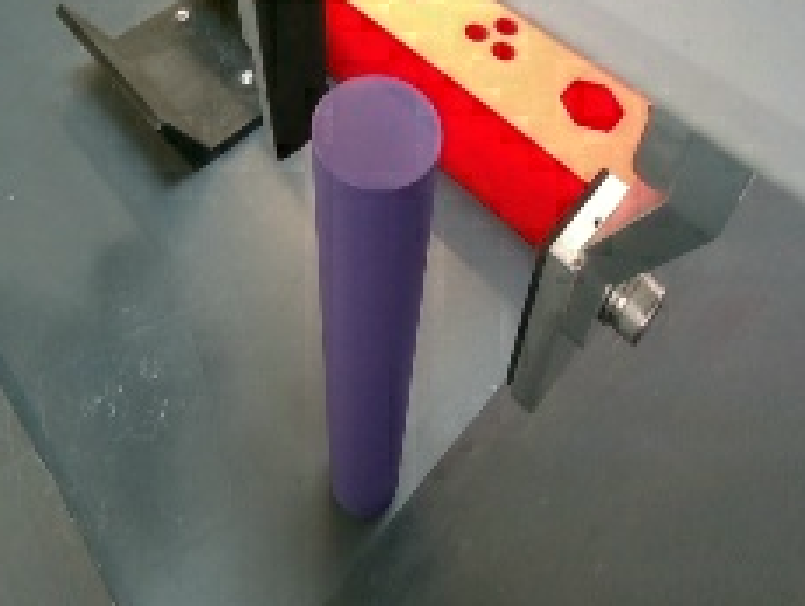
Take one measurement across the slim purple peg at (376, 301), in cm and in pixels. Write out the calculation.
Physical size ≈ 14.5 cm
Opposite edges: (376, 78), (376, 513)
Apparent size = 513 − 78 = 435 px
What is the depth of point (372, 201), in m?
0.131
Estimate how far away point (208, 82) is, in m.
0.366
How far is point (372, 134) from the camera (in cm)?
13.5
